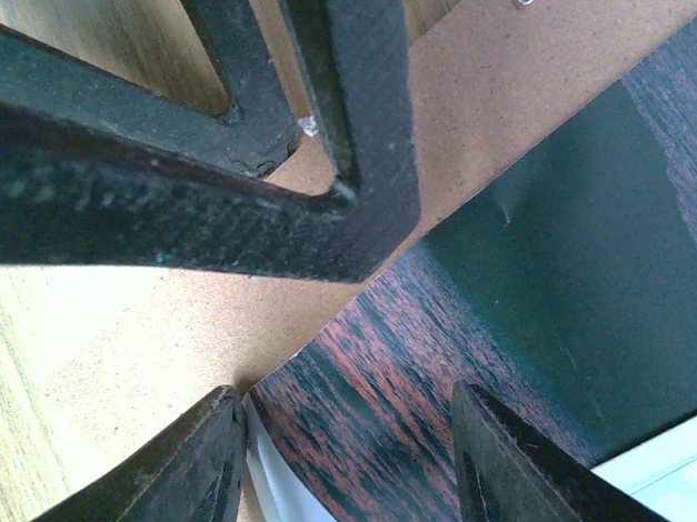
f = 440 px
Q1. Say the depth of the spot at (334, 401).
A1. about 10.1 cm

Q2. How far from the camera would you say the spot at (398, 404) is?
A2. about 10.1 cm

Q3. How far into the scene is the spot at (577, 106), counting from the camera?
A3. about 9.9 cm

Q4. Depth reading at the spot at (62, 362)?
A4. about 10.2 cm

